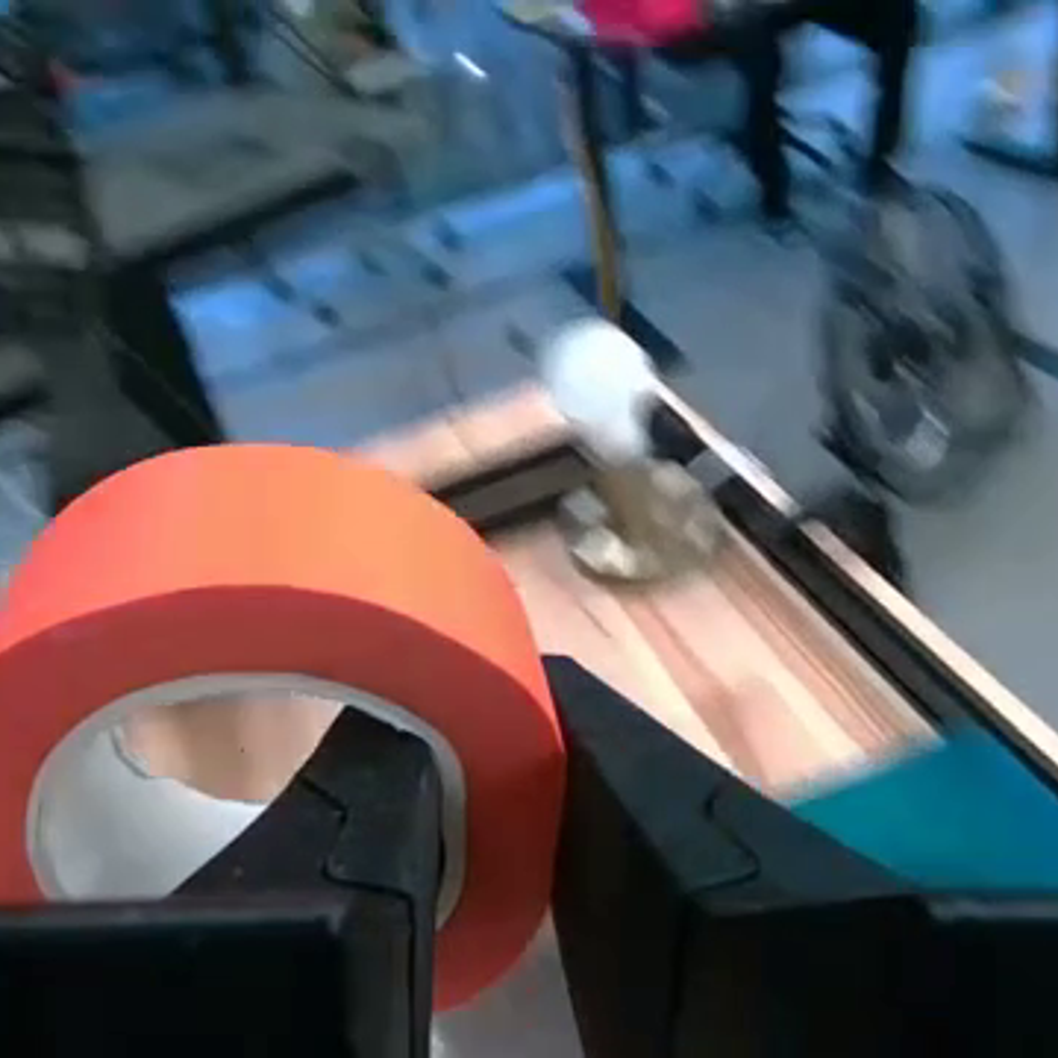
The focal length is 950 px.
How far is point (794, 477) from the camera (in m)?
1.94
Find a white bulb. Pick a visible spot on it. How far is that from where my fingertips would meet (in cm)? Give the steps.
Where the fingertips would meet: at (495, 689), depth ≈ 10.9 cm
White bulb: at (598, 365), depth ≈ 54.0 cm
Forward = object depth - fingertip depth = 54.0 - 10.9 = 43.1 cm
Right of the fingertips ≈ 10.0 cm
Down from the fingertips ≈ -11.1 cm
Distance = √(forward² + right² + down²) = √(43.1² + 10.0² + (-11.1)²) = 45.6 cm
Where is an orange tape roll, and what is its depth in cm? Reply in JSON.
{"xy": [257, 568], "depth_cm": 7.7}
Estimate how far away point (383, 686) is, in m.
0.08
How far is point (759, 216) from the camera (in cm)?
296.0
